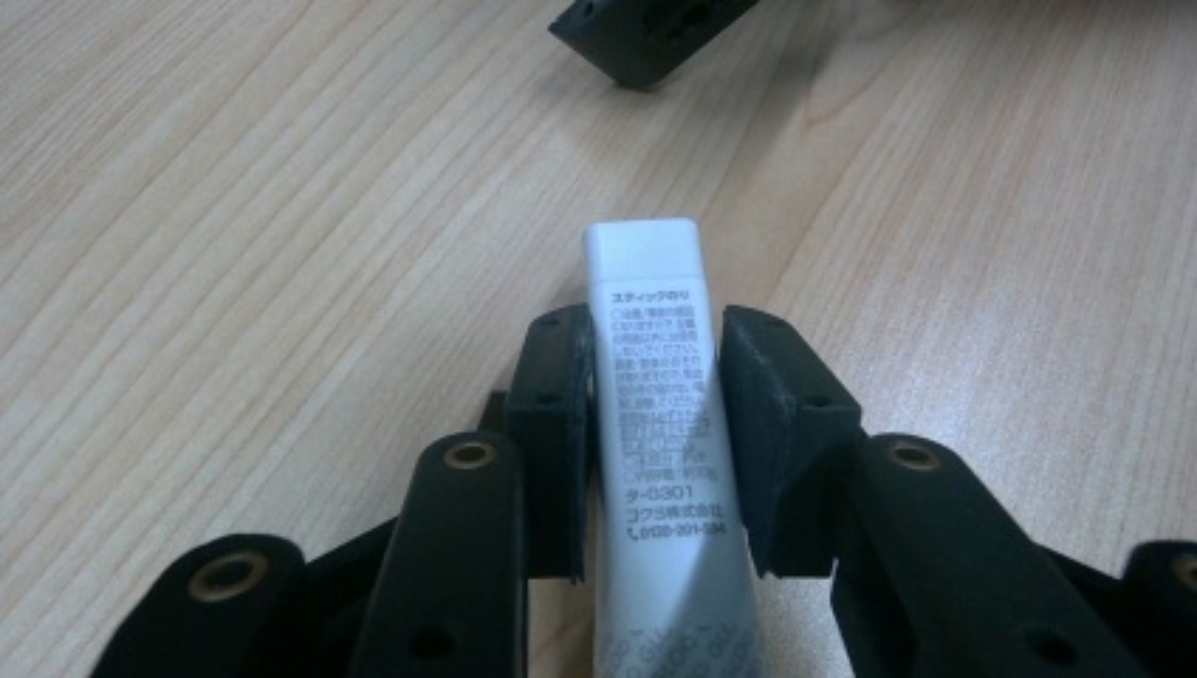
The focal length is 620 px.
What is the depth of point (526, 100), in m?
0.140
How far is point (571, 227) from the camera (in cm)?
12.6
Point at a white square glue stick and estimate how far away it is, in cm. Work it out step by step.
Position in the image: (650, 368)
Edge pixels: (600, 450), (730, 447)
Apparent size = √((730 - 600)² + (450 - 447)²) = 130 px
Physical size ≈ 1.8 cm
Distance from the camera = focal length × physical size / apparent size = 620 × 1.8 / 130 = 8.6 cm
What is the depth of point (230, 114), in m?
0.140
